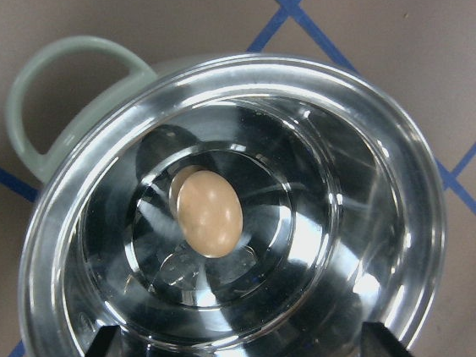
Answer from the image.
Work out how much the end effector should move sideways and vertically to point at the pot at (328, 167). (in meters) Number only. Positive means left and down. (-0.075, -0.062)
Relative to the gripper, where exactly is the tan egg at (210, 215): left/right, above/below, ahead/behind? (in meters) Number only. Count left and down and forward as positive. (0.011, -0.034, 0.085)
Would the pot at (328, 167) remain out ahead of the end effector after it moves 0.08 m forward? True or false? True.
